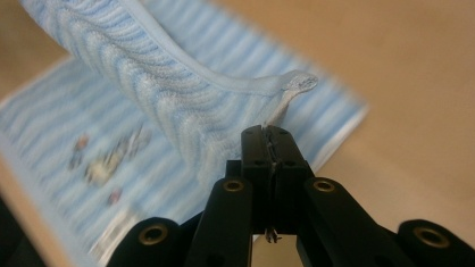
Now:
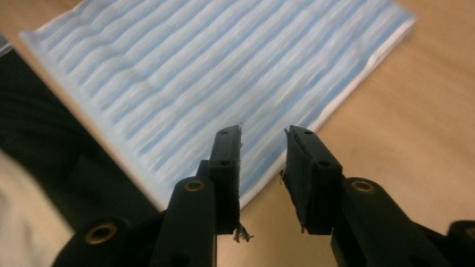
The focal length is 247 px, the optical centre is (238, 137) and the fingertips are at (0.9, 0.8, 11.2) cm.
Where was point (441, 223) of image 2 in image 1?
out of view
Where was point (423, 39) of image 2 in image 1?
[370, 134]
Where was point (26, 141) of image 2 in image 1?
out of view
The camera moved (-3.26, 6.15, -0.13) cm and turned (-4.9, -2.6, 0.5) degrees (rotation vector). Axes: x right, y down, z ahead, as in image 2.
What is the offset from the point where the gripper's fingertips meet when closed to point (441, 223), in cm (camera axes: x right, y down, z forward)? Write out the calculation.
Same point in image 1: out of view, so can't triangulate
Estimated depth ≈ 16.3 cm
Right of the camera = (x − centre x) × depth ÷ focal length = (441 − 238) × 16.3 ÷ 247 = 13.4 cm
Down from the camera = (y − centre y) × depth ÷ focal length = (223 − 137) × 16.3 ÷ 247 = 5.7 cm
Offset = (right, down, depth) − fingertips = (13.4, 5.7, 16.3) − (0.9, 0.8, 11.2) = (12.5, 4.9, 5.1) cm
Would the fingertips close on that exact spot? no
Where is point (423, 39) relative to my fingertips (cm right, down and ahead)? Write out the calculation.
Same point in image 1: (370, 134)
Lens distortion: small
With the camera's turn undone = (370, 134) rotated by (4.9, 2.6, -0.5) degrees = (385, 111)
Shift in y = 111 − 39 = 72 px
Pixels from centre = 111 − 137 = -26 px
Depth = (focal length × move down − pixels from centre × move ahead) ÷ shift = (247 × 6.15 − (-26) × (-0.13)) ÷ 72 = (1519.05 − 3.38) ÷ 72 = 1515.67 ÷ 72 = 21.1 cm
Right of the camera = (x − centre x) × depth ÷ focal length = (423 − 238) × 21.1 ÷ 247 = 15.8 cm
Down from the camera = (y − centre y) × depth ÷ focal length = (39 − 137) × 21.1 ÷ 247 = -8.4 cm
Offset = (right, down, depth) − fingertips = (15.8, -8.4, 21.1) − (0.9, 0.8, 11.2) = (14.9, -9.2, 9.9) cm
Would the fingertips close on that exact spot? no
